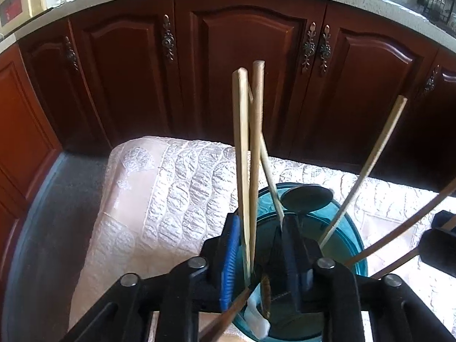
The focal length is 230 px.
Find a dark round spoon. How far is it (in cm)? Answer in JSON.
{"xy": [306, 198], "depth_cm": 15.9}
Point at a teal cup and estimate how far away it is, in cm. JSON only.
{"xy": [353, 247], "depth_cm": 16.8}
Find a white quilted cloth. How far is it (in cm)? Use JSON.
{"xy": [174, 200], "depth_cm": 27.6}
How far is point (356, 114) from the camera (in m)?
0.703
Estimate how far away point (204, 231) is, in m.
0.265
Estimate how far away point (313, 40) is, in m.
0.527
